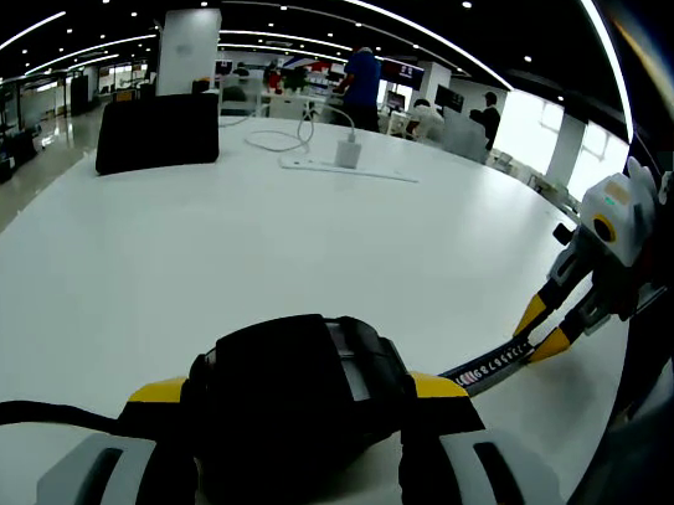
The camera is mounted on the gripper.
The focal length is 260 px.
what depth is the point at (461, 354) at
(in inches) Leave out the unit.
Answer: 7.3
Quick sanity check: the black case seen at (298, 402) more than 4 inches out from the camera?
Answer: No.
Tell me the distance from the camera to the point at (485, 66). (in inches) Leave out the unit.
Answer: 148.4
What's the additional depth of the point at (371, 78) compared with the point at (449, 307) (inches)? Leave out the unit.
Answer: 89.4
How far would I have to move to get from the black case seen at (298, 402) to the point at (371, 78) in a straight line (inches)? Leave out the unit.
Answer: 125.3
